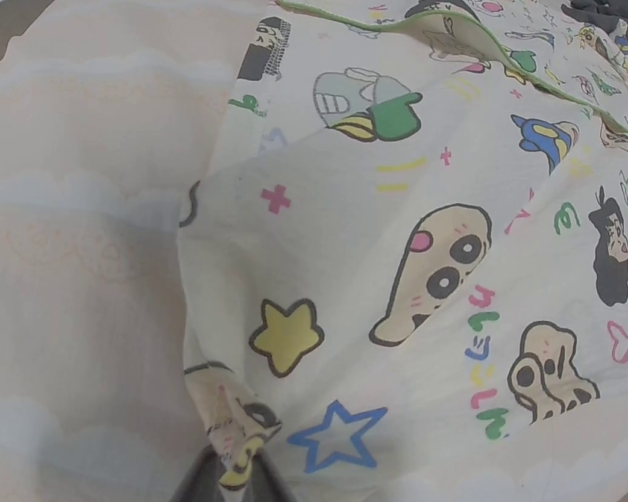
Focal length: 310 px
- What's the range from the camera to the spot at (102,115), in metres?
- about 0.109 meters
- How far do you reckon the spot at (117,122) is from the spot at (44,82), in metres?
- about 0.061 meters
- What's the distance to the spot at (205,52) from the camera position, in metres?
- about 0.132 meters
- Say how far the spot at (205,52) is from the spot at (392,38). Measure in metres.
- about 0.105 meters
